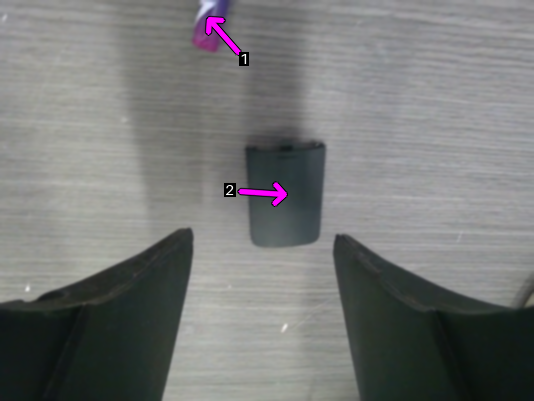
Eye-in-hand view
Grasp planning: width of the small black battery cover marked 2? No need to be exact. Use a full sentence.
The small black battery cover marked 2 measures 38 mm across.
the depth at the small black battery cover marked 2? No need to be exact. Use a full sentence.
The distance from the camera to the small black battery cover marked 2 is 166 mm.
